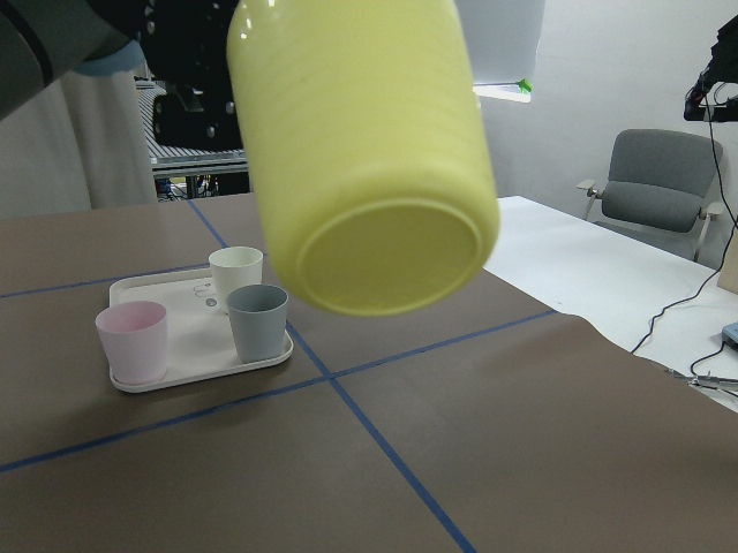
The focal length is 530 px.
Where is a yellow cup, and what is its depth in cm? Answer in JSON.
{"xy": [398, 181], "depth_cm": 15.2}
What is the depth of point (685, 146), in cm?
233.7
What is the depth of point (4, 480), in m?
0.494
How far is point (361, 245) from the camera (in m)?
0.170
